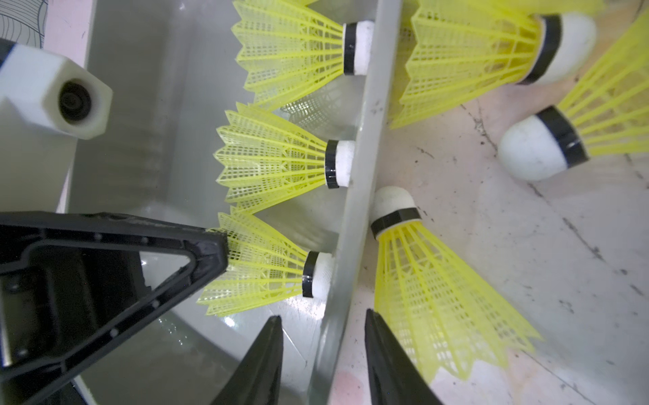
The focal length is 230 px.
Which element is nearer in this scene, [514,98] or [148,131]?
[514,98]

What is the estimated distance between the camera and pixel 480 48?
8.7 centimetres

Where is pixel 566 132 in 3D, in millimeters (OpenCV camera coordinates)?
(92, -23, 85)

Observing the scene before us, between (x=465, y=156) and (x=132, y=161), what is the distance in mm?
284

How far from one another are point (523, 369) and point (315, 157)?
14.1 centimetres

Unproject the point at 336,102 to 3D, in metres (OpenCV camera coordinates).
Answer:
(0.010, -0.059, 0.152)

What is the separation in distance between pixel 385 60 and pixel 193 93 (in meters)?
0.206

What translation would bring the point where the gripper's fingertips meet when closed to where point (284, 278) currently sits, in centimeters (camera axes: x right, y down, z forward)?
(-2.1, -0.8, 3.3)

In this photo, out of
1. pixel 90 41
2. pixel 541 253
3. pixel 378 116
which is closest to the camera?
pixel 378 116

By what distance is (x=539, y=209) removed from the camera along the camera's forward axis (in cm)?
10.8

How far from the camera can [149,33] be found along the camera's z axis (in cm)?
21.5

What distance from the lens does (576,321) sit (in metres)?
0.101

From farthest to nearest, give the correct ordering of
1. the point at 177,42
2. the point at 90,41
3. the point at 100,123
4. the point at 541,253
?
the point at 177,42 > the point at 90,41 > the point at 100,123 > the point at 541,253

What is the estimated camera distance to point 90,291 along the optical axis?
102 millimetres

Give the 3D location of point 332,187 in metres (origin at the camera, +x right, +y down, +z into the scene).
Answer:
(0.006, -0.006, 0.133)

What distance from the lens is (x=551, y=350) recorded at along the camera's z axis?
0.104m

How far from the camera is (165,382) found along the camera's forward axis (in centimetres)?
18.1

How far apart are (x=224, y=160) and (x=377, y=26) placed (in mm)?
88

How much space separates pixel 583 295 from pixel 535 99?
0.087 m

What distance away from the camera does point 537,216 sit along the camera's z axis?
10.8cm

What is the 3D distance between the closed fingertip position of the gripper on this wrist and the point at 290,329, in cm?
8.0

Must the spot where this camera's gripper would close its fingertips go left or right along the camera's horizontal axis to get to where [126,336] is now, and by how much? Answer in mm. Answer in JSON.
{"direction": "left", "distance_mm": 79}

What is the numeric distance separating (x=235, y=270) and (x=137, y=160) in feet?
0.611

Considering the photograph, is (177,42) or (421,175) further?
(177,42)

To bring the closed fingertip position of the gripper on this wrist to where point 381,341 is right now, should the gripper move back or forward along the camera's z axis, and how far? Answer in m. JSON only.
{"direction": "back", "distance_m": 0.019}

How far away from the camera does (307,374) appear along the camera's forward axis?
15.5 cm
